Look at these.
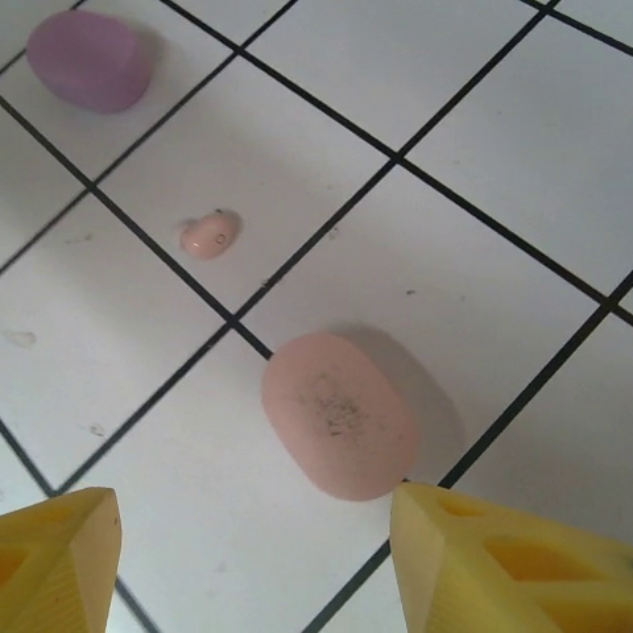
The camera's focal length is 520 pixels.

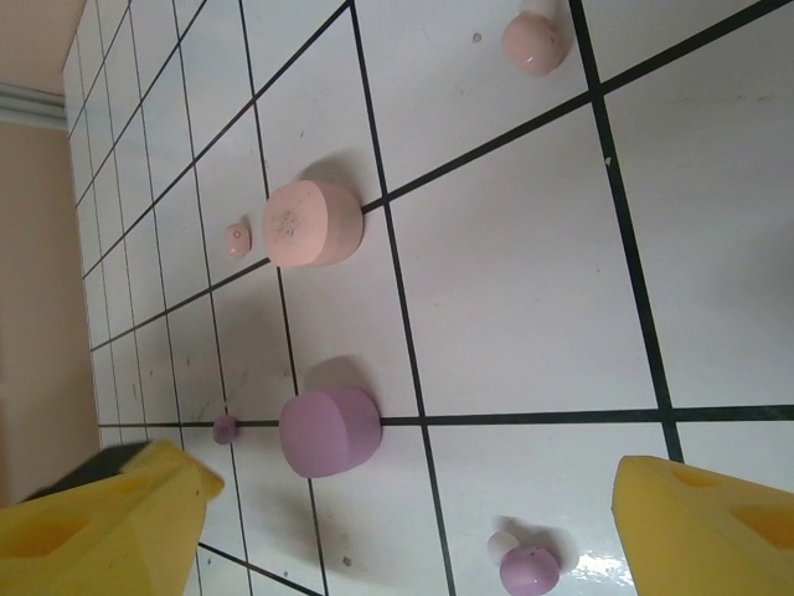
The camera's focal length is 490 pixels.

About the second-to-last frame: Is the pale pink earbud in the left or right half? Left
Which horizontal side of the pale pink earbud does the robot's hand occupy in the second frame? Left
